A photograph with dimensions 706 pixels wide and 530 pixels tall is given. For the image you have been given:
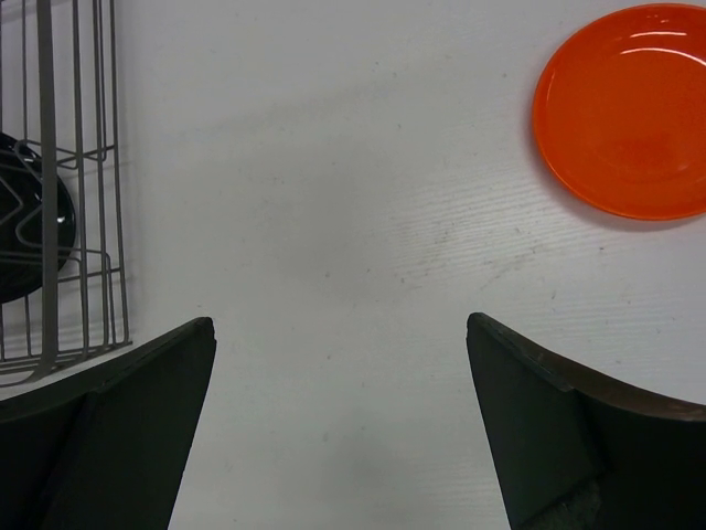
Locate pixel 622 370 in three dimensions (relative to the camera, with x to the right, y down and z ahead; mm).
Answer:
(176, 67, 284)

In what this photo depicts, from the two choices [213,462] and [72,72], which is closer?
[213,462]

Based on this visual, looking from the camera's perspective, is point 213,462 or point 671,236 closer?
point 671,236

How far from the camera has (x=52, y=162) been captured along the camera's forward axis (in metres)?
0.288

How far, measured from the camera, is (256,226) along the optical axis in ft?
1.175

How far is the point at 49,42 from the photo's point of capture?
0.988ft

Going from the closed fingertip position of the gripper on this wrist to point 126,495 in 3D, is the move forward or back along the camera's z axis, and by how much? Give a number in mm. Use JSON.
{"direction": "back", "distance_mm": 57}

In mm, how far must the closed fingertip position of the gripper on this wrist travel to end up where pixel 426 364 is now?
181

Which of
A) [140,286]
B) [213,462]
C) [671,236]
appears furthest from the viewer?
[140,286]

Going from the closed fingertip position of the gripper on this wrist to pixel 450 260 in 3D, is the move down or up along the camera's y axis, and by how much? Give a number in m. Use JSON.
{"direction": "up", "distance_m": 0.025}

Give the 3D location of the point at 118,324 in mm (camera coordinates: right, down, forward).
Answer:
(-206, 49, 377)

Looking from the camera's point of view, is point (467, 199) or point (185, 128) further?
point (185, 128)

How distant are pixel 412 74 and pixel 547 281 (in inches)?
7.44

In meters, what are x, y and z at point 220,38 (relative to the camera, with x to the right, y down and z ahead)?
(-0.122, -0.207, 0.389)

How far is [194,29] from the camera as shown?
1.303 feet

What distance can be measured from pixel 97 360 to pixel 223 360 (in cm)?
11.9

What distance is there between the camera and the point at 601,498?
0.225 ft

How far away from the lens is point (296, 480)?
12.84 inches

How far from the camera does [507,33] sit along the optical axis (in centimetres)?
32.9

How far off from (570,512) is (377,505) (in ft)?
0.868

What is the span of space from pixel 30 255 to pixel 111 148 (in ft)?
0.403

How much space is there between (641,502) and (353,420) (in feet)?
0.902

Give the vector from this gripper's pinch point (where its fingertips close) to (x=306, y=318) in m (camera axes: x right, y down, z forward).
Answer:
(-0.033, 0.020, 0.190)

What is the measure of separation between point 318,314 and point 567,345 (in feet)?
0.586

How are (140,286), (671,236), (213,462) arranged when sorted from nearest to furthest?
(671,236) → (213,462) → (140,286)

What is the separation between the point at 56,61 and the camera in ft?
1.410

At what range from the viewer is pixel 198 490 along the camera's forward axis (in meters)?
0.343
